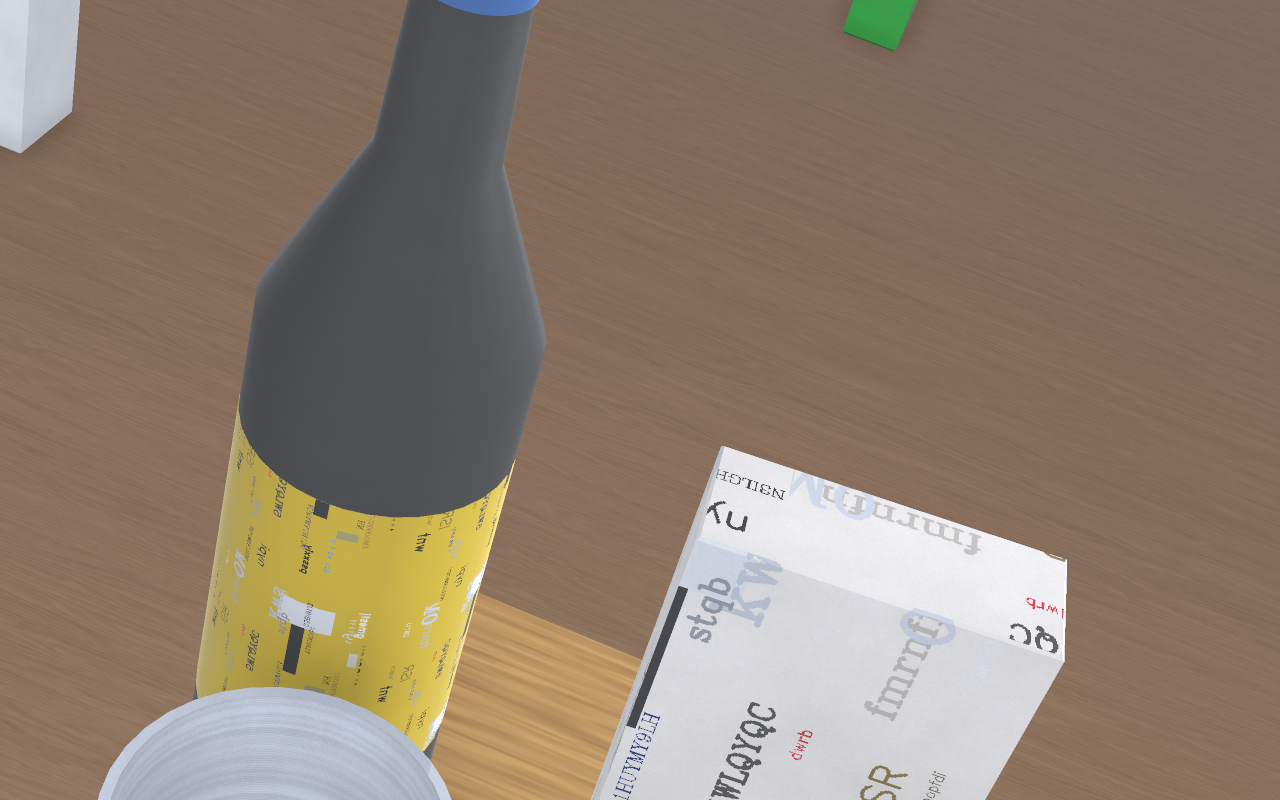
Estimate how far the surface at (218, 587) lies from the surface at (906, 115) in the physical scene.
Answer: Approximately 2.37 m
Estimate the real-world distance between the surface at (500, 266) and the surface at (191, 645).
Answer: Approximately 1.32 m
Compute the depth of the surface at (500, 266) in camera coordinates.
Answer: Approximately 0.47 m
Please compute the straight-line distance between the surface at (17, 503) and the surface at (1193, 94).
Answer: Approximately 2.07 m
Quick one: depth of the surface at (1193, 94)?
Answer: Approximately 3.10 m
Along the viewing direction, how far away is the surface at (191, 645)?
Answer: Approximately 1.71 m
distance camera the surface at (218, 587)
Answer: Approximately 0.54 m
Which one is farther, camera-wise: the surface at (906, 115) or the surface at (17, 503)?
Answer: The surface at (906, 115)
